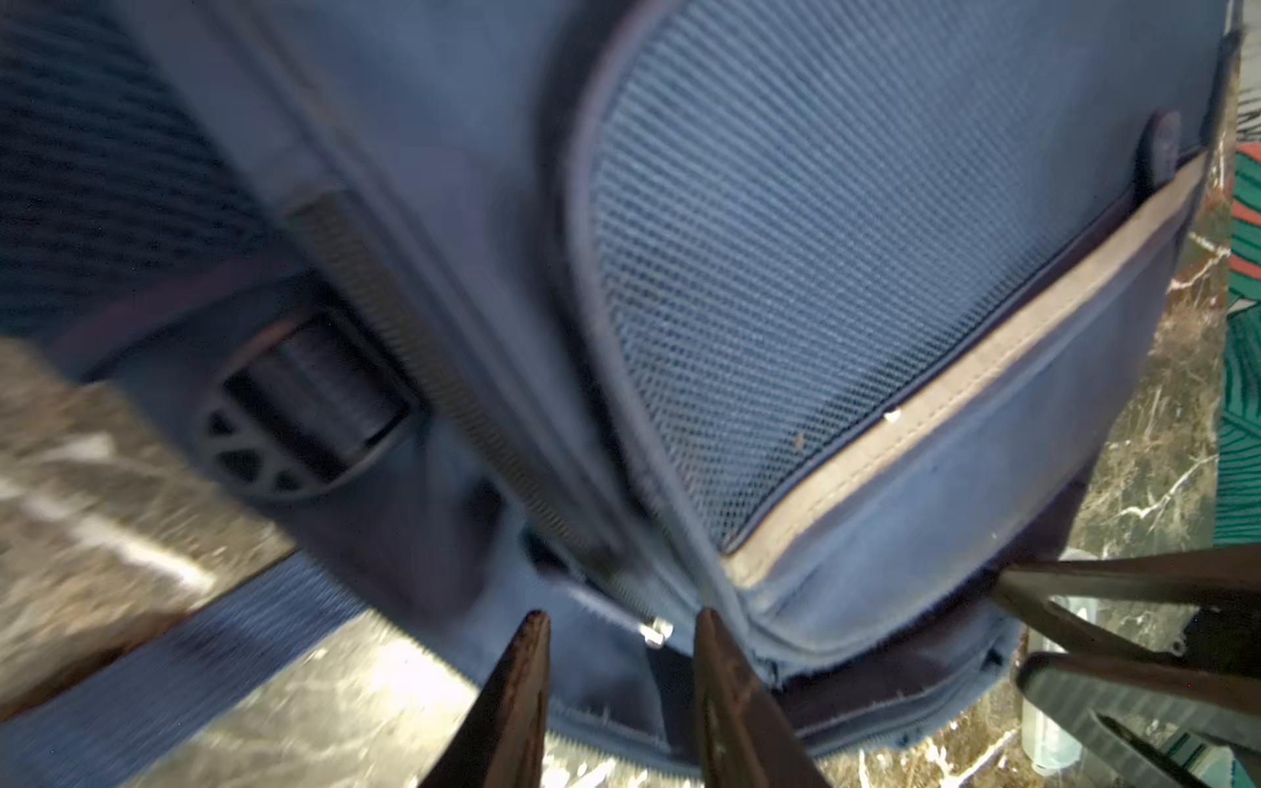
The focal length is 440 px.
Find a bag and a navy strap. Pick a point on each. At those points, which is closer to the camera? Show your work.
Bag: pixel (637, 313), depth: about 7.6 cm
Navy strap: pixel (102, 731), depth: about 10.8 cm
Comparison: 7.6 < 10.8
Answer: bag
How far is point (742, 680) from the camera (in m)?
0.07
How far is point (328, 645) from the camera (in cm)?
12.8
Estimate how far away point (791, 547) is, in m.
0.10
